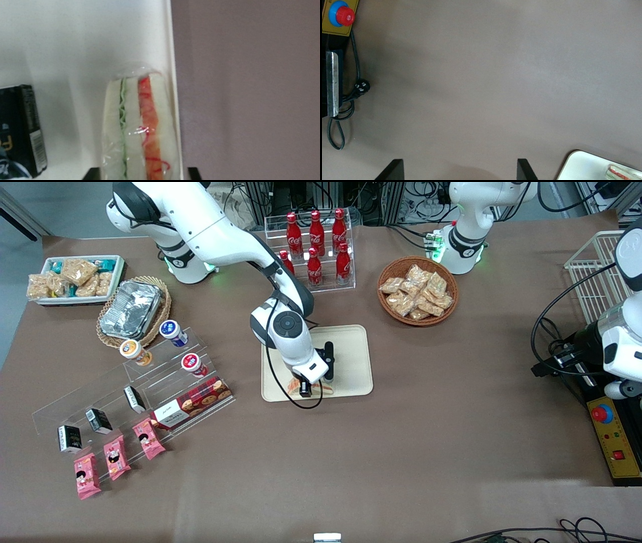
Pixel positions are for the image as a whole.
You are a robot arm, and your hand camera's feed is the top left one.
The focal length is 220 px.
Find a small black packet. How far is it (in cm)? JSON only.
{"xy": [6, 133], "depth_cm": 16.0}
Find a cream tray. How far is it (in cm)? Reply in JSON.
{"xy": [60, 31], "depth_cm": 18.9}
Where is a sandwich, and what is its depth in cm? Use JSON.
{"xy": [143, 150], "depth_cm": 15.1}
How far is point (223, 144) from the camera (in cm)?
21.2
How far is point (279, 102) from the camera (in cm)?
21.5
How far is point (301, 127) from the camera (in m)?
0.22
